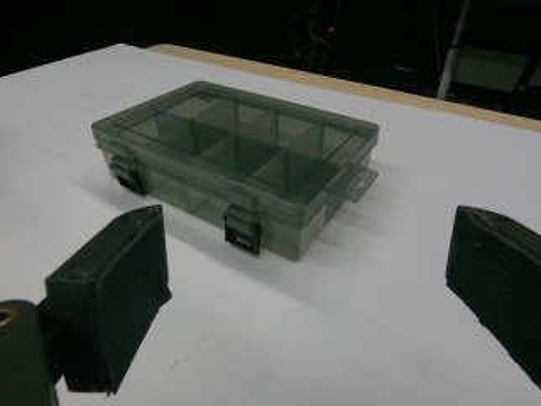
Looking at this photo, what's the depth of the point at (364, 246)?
about 25.6 centimetres
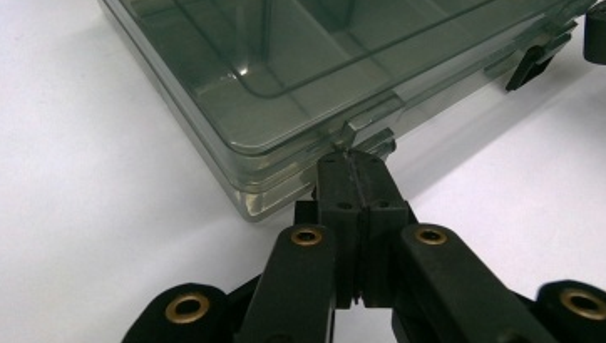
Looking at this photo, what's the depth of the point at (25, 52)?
about 15.3 centimetres
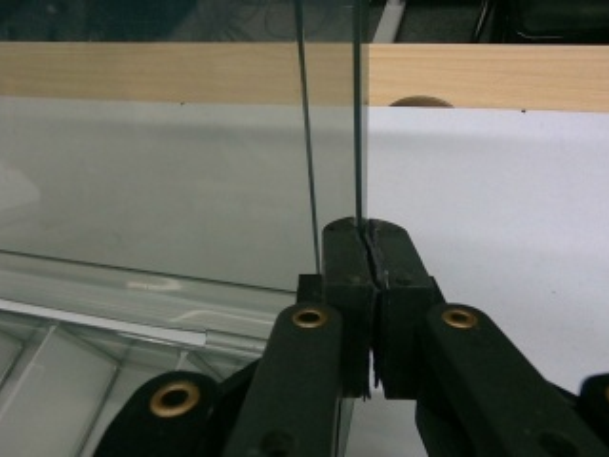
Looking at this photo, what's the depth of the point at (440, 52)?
about 28.5 centimetres
